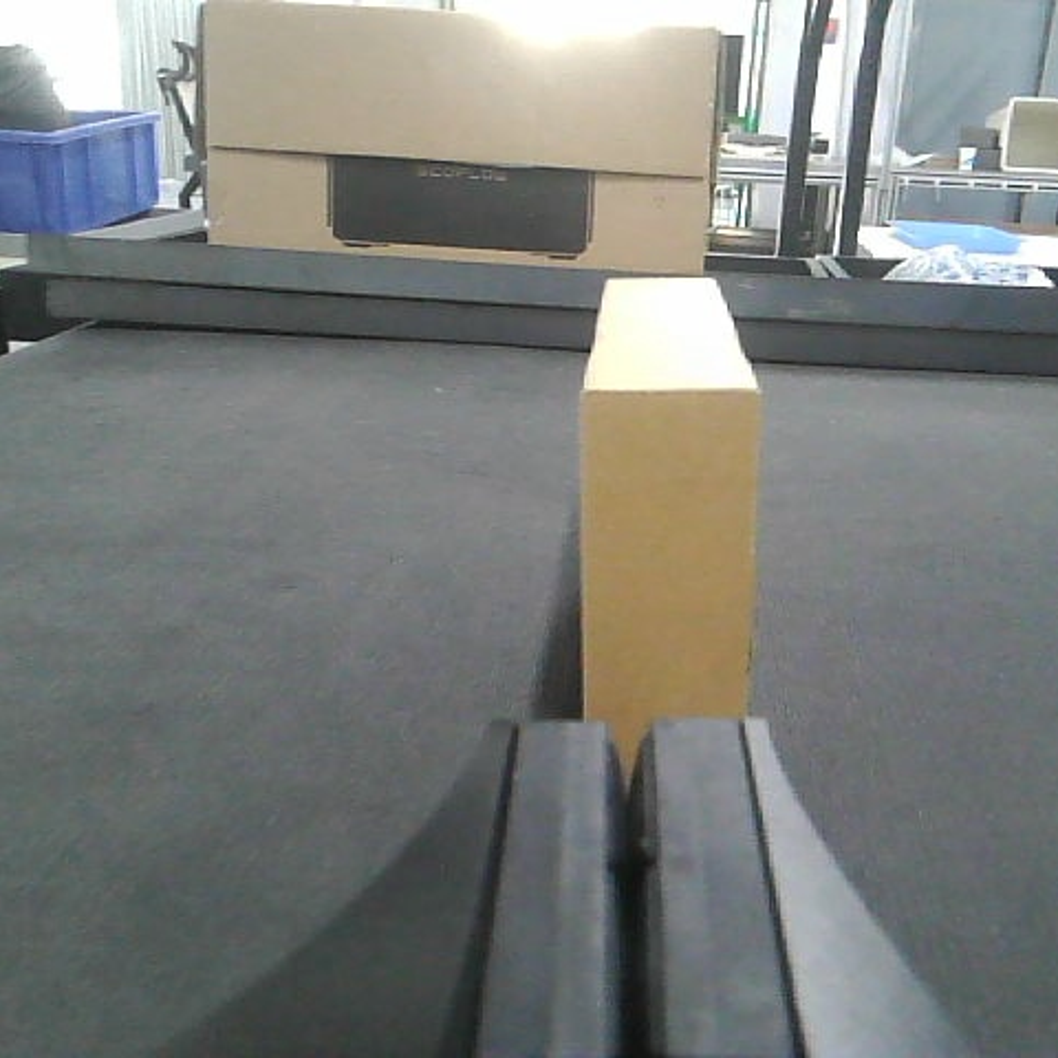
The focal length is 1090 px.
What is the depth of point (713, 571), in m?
0.317
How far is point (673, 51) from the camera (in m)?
0.975
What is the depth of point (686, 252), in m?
1.028
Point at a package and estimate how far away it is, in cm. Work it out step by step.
Pixel: (671, 519)
Edges: (580, 523), (757, 523)
Span in the image = 757 - 580 = 177 px
Physical span ≈ 5.0 cm
Distance from the camera = focal length · physical span / span in the image = 1090 · 5.0 / 177 = 30.8 cm
